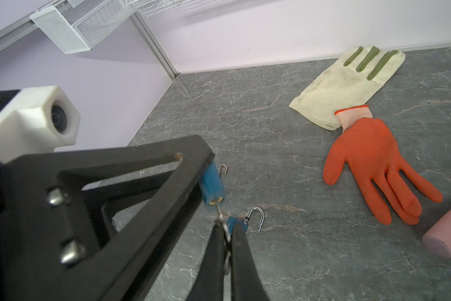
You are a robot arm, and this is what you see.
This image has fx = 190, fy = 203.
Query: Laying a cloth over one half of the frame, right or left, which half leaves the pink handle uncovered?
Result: left
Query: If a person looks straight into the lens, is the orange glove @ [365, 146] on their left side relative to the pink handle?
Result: no
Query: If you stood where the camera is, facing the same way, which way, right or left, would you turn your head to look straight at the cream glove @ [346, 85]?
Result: right
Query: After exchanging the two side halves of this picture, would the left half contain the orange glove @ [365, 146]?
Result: yes
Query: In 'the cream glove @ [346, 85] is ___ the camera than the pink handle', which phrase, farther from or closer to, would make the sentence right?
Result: farther from
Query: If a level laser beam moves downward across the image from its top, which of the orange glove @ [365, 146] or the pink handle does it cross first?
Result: the orange glove
